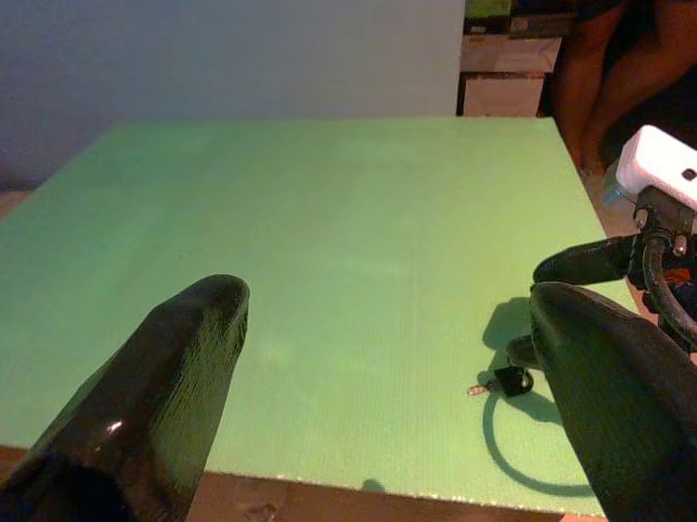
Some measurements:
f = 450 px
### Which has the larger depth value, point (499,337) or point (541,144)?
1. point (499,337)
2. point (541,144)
2. point (541,144)

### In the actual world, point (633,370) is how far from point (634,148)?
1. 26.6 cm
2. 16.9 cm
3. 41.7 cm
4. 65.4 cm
2. 16.9 cm

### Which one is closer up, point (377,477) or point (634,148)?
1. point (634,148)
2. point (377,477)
1. point (634,148)

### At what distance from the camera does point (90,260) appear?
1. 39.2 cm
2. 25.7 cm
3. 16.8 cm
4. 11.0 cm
1. 39.2 cm

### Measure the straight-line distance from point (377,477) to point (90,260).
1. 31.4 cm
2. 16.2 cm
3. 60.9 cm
1. 31.4 cm

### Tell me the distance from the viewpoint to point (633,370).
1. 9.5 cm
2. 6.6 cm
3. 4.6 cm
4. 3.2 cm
2. 6.6 cm

